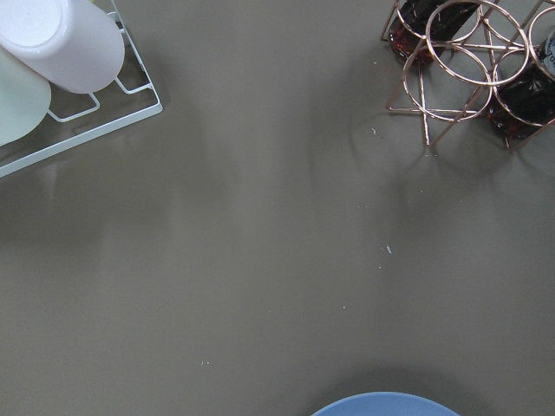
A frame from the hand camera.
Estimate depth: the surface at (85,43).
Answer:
0.306 metres.
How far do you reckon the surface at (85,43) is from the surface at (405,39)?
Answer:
Close to 0.316 metres.
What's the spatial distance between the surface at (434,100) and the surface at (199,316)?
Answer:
About 0.337 metres, straight-line.
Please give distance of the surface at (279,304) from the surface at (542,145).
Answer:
Roughly 0.331 metres in a straight line.
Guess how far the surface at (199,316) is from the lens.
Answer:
Looks like 0.370 metres.
